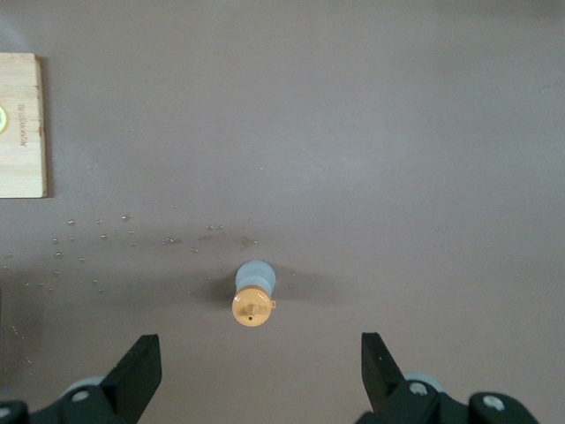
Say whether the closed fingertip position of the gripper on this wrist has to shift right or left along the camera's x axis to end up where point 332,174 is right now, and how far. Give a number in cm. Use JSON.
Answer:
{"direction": "right", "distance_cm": 9.7}

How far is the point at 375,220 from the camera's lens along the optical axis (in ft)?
2.044

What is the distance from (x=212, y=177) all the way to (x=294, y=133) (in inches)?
6.50

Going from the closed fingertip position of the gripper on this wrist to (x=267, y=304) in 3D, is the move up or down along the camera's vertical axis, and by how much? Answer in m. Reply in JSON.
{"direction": "down", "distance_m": 0.063}

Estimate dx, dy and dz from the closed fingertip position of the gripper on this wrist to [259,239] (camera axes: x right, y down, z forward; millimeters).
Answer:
(-33, -12, 453)

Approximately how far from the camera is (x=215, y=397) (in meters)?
0.630

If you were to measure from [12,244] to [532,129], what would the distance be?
0.961 metres

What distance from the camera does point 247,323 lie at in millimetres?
462

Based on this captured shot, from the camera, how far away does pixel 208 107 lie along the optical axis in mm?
597

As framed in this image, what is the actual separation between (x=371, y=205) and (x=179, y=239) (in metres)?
0.350

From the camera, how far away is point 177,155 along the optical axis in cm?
60.0

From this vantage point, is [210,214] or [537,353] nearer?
[210,214]

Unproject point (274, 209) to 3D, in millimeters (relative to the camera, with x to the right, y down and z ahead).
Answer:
(-19, -6, 614)

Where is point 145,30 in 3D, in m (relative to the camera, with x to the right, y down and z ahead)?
(-0.240, -0.315, 0.584)

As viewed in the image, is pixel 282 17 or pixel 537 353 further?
pixel 537 353

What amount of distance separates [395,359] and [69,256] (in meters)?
0.627

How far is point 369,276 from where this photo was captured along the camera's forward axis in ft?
2.064

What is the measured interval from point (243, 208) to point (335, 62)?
0.306 meters

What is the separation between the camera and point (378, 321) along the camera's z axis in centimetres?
63.5

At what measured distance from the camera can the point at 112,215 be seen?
601 mm

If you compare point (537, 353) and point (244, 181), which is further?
point (537, 353)

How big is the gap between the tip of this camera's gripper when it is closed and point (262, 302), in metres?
0.303

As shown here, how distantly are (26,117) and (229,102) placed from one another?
33.7 cm

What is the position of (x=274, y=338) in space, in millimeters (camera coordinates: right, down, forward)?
(-19, 231, 628)

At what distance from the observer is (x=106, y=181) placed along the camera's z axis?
0.597 metres
